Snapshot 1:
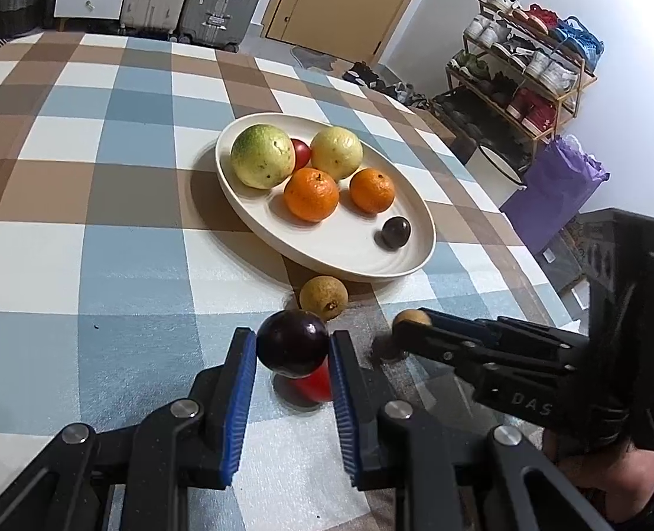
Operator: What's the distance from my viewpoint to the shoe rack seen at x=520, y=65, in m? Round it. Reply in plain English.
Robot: 1.26 metres, roughly.
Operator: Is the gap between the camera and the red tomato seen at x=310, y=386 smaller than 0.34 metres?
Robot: Yes.
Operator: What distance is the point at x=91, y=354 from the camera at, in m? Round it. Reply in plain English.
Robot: Roughly 0.15 metres from the viewpoint.
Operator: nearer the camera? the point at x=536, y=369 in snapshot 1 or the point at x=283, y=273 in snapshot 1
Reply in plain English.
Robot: the point at x=536, y=369 in snapshot 1
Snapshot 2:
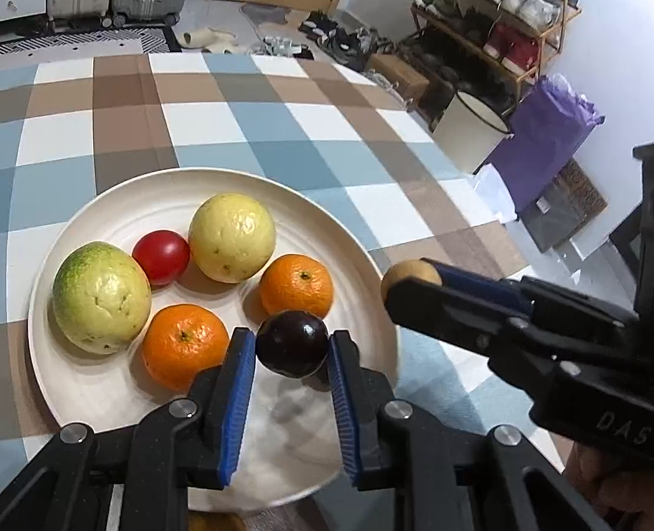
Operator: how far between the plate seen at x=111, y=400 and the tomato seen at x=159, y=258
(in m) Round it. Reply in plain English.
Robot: Close to 0.08 metres.
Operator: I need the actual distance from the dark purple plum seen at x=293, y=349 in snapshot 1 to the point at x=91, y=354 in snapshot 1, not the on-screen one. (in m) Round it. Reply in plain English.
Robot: About 0.11 metres, straight-line.
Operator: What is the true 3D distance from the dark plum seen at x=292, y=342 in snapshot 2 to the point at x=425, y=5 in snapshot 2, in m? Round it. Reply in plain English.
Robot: The distance is about 1.75 metres.
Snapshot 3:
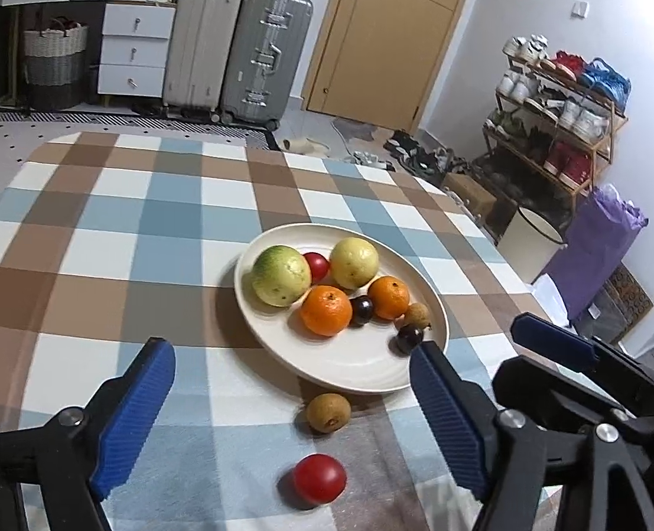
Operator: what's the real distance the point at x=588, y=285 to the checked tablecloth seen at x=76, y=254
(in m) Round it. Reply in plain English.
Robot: 1.62 metres or so.
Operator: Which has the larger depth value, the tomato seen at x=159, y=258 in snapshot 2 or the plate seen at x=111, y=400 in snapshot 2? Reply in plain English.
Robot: The tomato is more distant.
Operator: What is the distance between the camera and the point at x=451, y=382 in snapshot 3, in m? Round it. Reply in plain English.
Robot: Roughly 0.10 metres.
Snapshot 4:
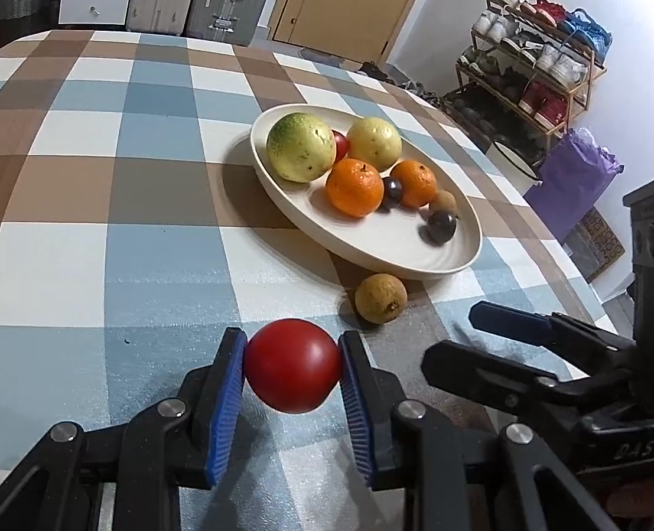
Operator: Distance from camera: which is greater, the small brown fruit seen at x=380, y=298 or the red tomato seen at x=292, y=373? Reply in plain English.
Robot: The more distant is the small brown fruit.
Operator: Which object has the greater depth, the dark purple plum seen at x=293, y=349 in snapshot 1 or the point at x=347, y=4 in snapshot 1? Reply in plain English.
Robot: That would be the point at x=347, y=4 in snapshot 1.
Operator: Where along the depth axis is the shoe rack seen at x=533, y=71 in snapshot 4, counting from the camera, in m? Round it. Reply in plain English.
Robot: Estimated at 1.34 metres.
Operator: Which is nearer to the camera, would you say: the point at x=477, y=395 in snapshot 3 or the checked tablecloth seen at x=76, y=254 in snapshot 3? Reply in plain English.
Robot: The point at x=477, y=395 in snapshot 3, it seems.
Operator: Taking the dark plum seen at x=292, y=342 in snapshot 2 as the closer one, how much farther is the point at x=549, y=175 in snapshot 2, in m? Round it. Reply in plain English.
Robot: Close to 1.07 metres.
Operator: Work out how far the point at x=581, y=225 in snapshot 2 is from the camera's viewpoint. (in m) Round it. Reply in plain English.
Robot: The point at x=581, y=225 in snapshot 2 sits about 1.22 metres away.
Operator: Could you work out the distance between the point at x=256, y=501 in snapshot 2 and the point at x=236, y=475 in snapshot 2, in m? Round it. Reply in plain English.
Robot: It's about 0.02 metres.
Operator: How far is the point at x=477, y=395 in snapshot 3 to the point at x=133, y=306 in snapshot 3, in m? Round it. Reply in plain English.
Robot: Around 0.26 metres, point to point.
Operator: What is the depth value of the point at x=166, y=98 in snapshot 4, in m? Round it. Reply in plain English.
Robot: 0.28 metres or so.
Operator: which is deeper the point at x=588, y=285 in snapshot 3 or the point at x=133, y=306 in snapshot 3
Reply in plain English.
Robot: Probably the point at x=588, y=285 in snapshot 3.
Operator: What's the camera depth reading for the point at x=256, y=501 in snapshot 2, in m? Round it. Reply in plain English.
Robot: I'd say 0.13 metres.
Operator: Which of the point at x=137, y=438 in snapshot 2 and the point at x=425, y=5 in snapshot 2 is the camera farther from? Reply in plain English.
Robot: The point at x=425, y=5 in snapshot 2, by depth.
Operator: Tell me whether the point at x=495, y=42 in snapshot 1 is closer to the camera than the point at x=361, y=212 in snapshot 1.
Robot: No.
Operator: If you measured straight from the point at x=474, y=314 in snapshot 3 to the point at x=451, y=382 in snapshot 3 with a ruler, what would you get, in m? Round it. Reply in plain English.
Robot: ~0.34 metres
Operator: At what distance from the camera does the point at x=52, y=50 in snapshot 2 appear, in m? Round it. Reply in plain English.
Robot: Close to 0.93 metres.
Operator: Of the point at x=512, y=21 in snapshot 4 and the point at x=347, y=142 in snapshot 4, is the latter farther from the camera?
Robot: No.
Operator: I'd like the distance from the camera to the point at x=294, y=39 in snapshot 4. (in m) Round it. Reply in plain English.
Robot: Roughly 2.11 metres from the viewpoint.
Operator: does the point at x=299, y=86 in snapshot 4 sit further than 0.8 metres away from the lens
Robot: No.
